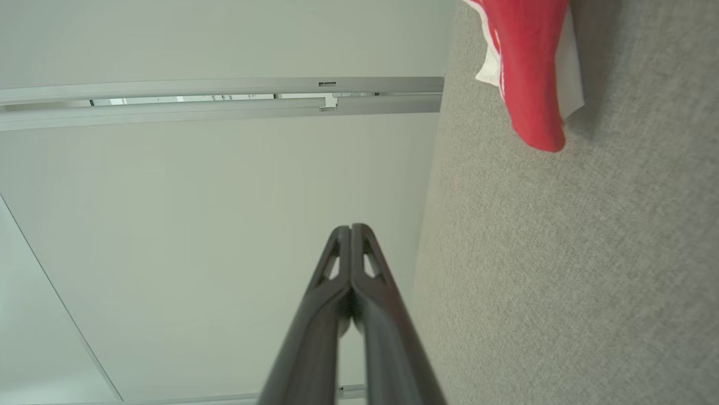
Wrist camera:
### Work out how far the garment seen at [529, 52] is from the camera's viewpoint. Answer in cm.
It's 14.2 cm away.

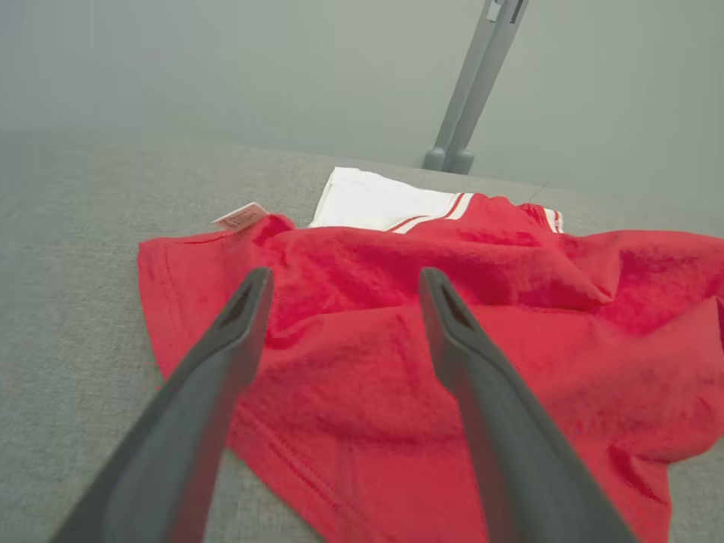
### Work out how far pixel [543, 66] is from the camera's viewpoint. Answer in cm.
It's 57.0 cm away.

